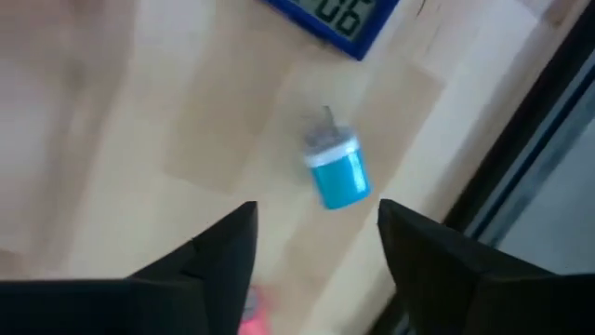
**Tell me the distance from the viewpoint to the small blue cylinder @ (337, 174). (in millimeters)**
162 mm.

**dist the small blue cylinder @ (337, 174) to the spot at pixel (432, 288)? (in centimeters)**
9.1 cm.

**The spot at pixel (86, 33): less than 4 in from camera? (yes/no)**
No.

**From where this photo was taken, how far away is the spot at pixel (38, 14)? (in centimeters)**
14.0 cm.

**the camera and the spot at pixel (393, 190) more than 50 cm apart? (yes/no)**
No.

